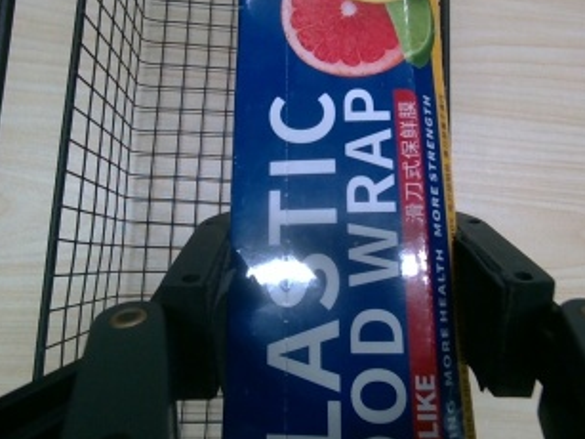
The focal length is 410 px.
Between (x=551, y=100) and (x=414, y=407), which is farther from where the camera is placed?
(x=551, y=100)

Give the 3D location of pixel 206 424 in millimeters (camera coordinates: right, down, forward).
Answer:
(-46, 110, 223)

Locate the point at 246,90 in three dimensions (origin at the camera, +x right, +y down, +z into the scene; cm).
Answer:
(-1.0, -2.9, 9.2)

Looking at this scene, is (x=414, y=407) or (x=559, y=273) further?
(x=559, y=273)

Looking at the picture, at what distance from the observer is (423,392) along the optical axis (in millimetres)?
77

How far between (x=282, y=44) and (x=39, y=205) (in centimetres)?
19.3

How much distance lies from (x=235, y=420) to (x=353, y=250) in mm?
40

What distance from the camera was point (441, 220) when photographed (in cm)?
8.5

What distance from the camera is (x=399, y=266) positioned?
0.083 meters

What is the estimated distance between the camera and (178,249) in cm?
22.8

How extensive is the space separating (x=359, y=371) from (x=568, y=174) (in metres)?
0.239

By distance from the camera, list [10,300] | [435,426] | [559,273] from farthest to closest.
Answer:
1. [559,273]
2. [10,300]
3. [435,426]

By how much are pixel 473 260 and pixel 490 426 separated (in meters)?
0.200

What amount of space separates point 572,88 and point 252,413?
0.928ft

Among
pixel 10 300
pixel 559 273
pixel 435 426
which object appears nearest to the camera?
pixel 435 426

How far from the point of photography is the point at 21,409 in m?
0.062

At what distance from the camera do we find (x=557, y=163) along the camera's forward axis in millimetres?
250

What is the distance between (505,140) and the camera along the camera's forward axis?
0.249m

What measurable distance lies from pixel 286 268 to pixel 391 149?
3.4 centimetres

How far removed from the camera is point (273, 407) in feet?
0.258

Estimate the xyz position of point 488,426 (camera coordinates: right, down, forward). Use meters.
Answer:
(0.110, 0.116, 0.230)

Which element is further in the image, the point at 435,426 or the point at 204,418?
the point at 204,418

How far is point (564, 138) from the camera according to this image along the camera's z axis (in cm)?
25.2
